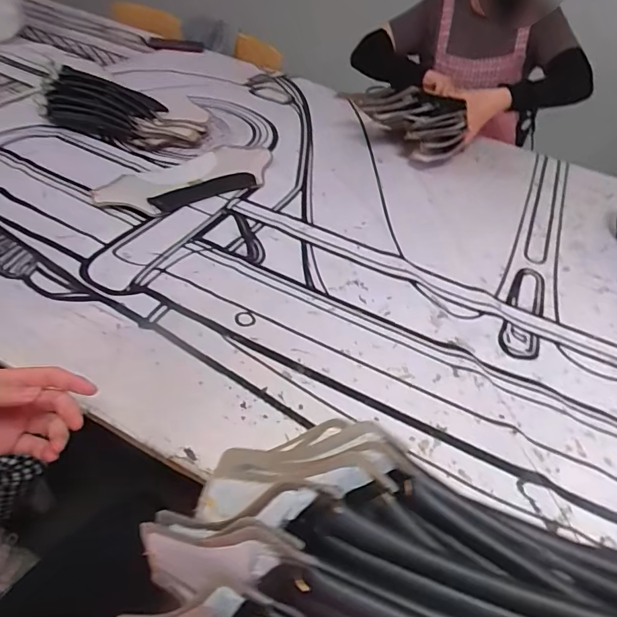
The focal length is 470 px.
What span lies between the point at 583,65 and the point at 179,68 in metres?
1.206

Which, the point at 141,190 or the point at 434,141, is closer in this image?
the point at 141,190

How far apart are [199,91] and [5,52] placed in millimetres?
510

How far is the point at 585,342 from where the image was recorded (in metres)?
0.747

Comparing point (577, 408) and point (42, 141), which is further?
point (42, 141)

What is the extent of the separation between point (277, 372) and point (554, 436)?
0.367 meters

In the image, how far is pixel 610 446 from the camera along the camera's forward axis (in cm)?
60.4

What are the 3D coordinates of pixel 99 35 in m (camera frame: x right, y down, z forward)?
(-0.745, -0.969, 1.667)

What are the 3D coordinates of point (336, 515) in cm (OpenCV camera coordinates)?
(1.4, 10.4, 23.4)

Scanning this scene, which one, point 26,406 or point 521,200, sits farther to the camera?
point 521,200

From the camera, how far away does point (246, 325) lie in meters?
0.690

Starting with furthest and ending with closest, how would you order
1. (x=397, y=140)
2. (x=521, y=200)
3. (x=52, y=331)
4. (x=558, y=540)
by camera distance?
(x=397, y=140)
(x=521, y=200)
(x=52, y=331)
(x=558, y=540)

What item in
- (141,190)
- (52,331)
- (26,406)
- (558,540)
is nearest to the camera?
(558,540)

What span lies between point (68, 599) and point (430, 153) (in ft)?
3.808

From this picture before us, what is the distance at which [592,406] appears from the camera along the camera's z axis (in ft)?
2.143

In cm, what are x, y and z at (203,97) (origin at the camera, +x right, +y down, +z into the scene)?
(-30.1, -60.2, 134.0)

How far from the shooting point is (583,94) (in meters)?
1.277

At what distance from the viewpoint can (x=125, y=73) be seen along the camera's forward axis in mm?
1432

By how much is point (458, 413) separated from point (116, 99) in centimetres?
94.5

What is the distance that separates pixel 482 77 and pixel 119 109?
117.1cm

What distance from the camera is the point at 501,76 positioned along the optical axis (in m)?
1.529

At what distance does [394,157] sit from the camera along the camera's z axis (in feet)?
4.038

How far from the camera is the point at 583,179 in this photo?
1261mm
